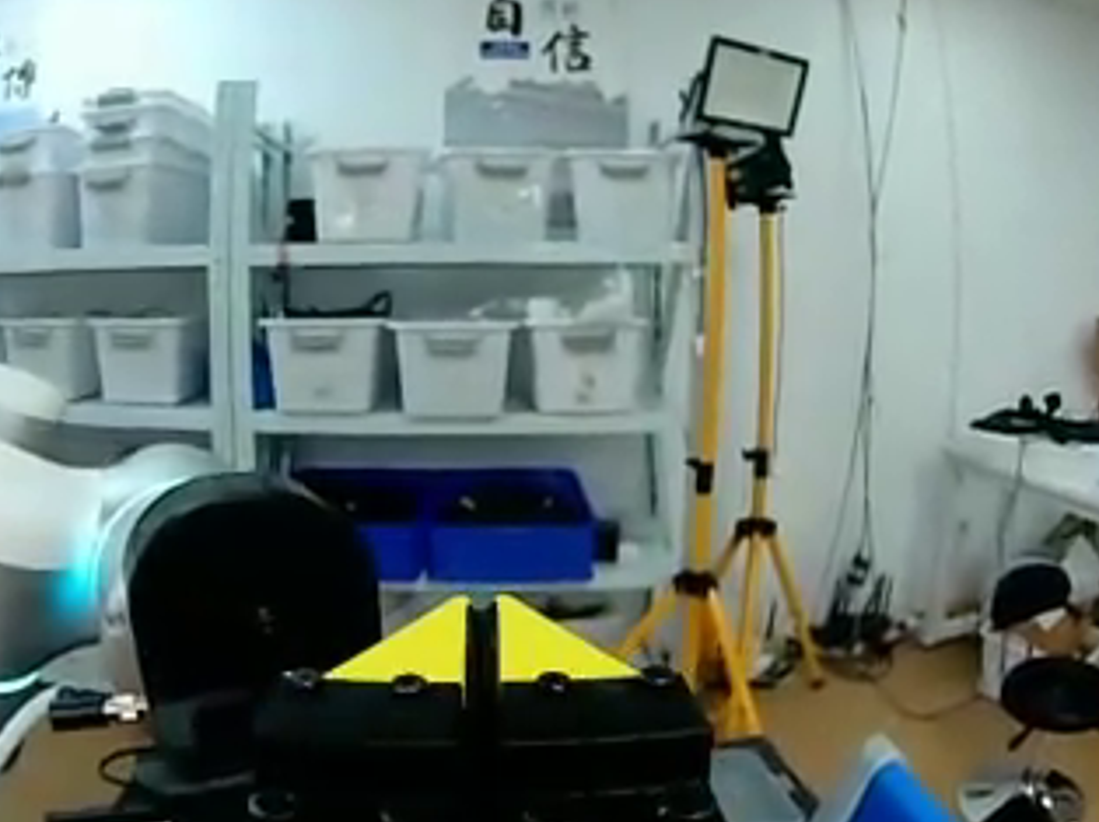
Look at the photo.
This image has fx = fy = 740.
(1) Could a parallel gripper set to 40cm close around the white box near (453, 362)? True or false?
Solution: True.
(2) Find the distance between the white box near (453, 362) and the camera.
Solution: Approximately 171.5cm.
